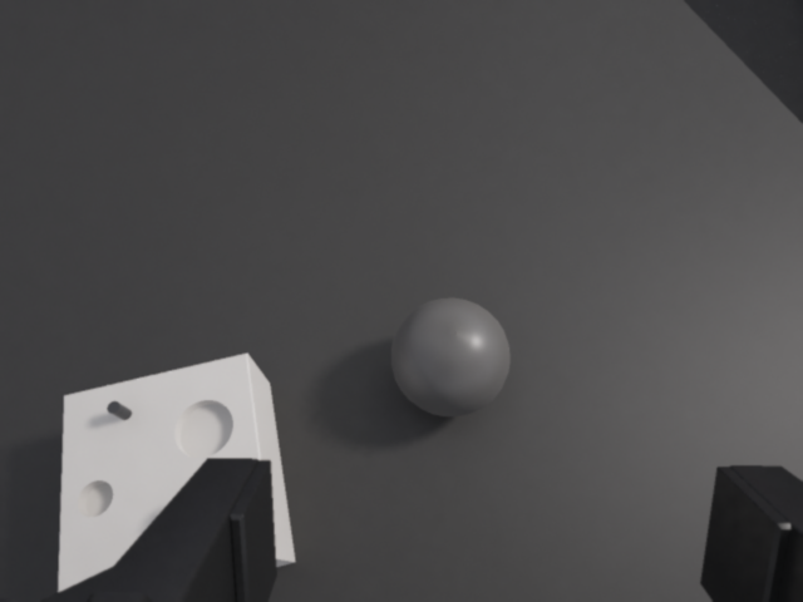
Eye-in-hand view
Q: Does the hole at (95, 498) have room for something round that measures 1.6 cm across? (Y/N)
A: N
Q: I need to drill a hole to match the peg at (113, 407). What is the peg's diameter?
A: 0.4 cm
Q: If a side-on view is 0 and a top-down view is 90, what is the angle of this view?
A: 63°
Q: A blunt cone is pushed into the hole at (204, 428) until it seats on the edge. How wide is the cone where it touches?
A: 1.9 cm
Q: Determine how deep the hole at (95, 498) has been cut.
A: 0.5 cm
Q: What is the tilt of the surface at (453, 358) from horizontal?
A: 23°
